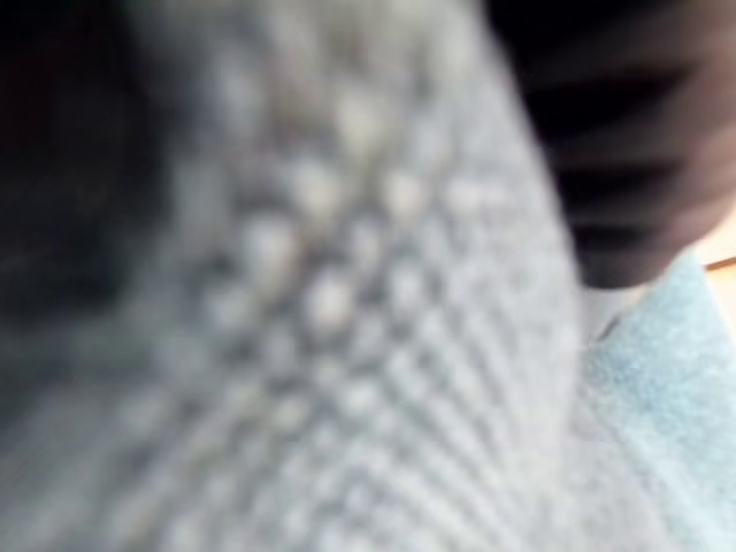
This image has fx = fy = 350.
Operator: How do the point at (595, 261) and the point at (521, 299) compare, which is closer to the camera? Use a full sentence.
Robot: Of the point at (595, 261) and the point at (521, 299), the camera is closer to the point at (521, 299).
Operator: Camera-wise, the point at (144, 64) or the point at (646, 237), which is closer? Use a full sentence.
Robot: Of the point at (144, 64) and the point at (646, 237), the lower depth value goes to the point at (144, 64).
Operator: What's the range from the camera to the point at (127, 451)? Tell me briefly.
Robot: The point at (127, 451) is at a depth of 0.026 m.
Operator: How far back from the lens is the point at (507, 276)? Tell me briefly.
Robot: The point at (507, 276) is at a depth of 0.046 m.
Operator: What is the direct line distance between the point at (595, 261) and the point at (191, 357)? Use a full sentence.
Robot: The real-world distance between the point at (595, 261) and the point at (191, 357) is approximately 0.077 m.
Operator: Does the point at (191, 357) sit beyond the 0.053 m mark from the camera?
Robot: nope
